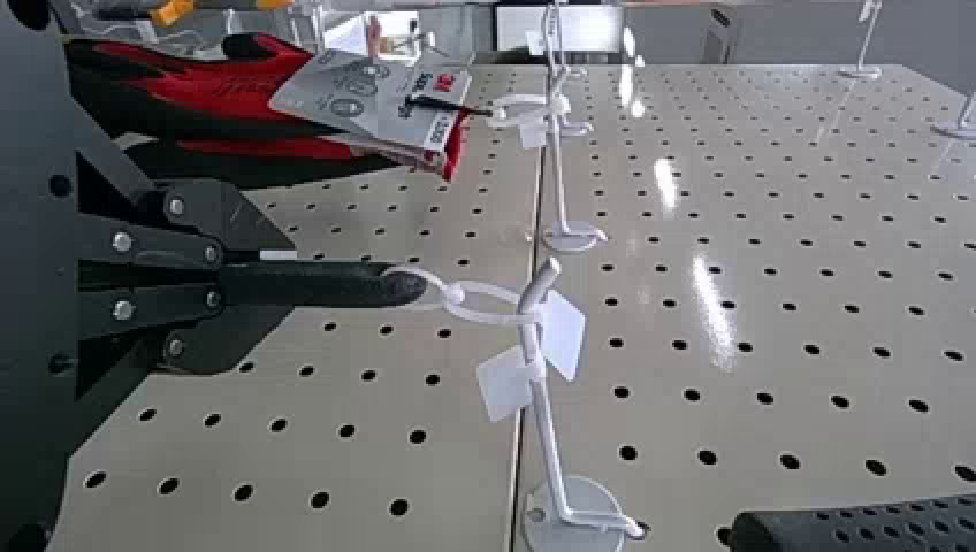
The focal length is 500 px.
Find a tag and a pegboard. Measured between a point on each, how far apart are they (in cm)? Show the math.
Tag: at (502, 371), depth ≈ 12.1 cm
Pegboard: at (774, 293), depth ≈ 25.4 cm
Offset in the image plane ≈ 14.1 cm
Depth offset = 25.4 − 12.1 = 13.3 cm
Total distance = √(offset in the image plane² + depth offset²) = √(14.1² + 13.3²) = 19.4 cm
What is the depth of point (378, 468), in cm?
18.6
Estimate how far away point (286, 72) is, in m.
0.277
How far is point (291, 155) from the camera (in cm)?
24.9
